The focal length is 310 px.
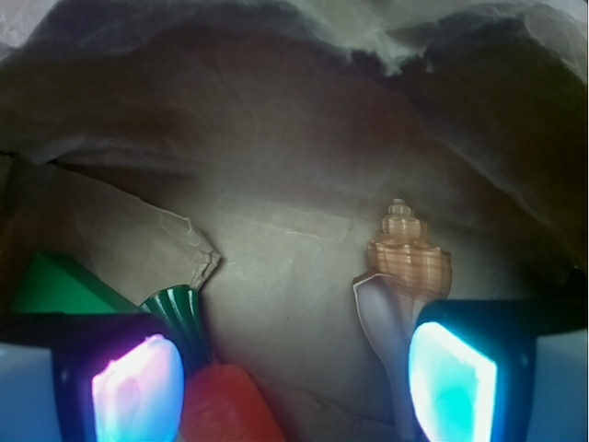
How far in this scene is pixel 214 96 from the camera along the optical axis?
0.318 feet

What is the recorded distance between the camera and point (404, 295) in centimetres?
10.0

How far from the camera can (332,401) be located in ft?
0.381

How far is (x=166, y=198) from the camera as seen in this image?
0.133 meters

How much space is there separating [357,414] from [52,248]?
5.92 inches

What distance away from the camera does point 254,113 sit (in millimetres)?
103

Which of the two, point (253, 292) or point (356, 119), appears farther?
point (253, 292)

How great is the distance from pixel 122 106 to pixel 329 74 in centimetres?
6.8

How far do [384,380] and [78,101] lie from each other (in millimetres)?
147

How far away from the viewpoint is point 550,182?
0.067 m

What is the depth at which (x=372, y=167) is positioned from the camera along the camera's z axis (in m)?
0.114

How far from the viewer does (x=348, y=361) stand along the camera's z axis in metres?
0.118

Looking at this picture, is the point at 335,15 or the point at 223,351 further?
the point at 223,351

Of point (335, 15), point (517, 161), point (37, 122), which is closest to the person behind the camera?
point (335, 15)

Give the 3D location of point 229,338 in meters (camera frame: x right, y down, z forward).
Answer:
(-0.020, 0.046, 0.123)

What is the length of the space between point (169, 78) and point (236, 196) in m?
0.055

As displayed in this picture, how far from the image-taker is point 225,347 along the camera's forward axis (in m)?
0.122

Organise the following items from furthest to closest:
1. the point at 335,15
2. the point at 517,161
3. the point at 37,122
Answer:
the point at 37,122, the point at 517,161, the point at 335,15

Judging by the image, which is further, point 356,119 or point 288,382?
point 288,382

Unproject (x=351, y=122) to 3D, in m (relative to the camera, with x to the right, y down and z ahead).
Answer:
(0.023, -0.034, 0.099)

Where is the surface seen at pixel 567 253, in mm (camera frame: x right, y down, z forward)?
(112, 11, 108)

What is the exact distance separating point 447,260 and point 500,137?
0.046m

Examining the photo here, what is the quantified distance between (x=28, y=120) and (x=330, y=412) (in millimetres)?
151
